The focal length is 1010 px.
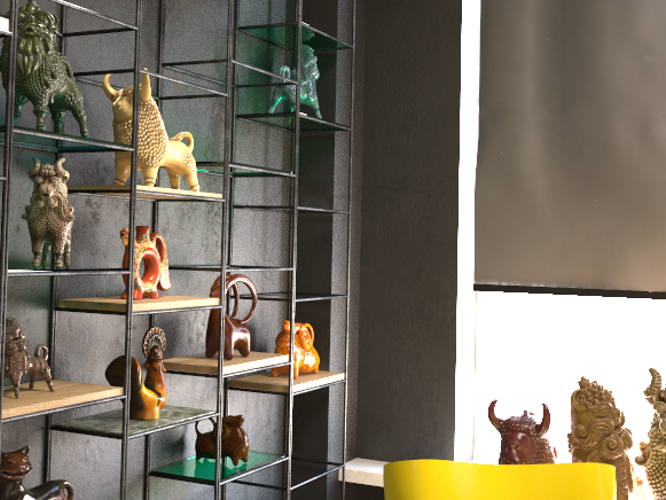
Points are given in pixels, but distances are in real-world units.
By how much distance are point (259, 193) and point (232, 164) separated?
742 millimetres

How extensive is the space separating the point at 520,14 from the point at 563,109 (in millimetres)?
437

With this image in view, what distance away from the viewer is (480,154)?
166 inches

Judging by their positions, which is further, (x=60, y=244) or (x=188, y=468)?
(x=188, y=468)

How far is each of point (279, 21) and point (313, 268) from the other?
1.03 meters

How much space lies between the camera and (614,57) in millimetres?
3981

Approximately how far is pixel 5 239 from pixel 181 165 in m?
0.88

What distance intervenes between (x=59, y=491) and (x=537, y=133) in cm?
241

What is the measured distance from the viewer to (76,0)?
9.55ft

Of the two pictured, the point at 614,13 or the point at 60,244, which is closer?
the point at 60,244

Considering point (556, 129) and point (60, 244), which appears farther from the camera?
point (556, 129)

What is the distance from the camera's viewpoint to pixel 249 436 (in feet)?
13.0

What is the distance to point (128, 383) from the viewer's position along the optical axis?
109 inches

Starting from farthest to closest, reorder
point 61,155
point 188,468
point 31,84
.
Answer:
point 188,468 → point 61,155 → point 31,84

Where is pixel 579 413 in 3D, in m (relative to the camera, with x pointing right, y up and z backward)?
(0.80, -0.53, -3.40)

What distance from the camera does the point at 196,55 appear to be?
3.52 m

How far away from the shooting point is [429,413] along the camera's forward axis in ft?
14.1

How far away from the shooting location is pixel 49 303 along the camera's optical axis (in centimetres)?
285

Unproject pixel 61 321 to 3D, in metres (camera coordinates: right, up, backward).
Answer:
(-0.78, -0.21, -2.90)

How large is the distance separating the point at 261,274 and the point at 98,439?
1132 millimetres

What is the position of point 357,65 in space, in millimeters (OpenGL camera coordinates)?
(104, 796, -4365)

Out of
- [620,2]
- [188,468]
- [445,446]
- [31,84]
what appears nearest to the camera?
[31,84]

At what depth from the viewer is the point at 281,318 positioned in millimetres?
4173
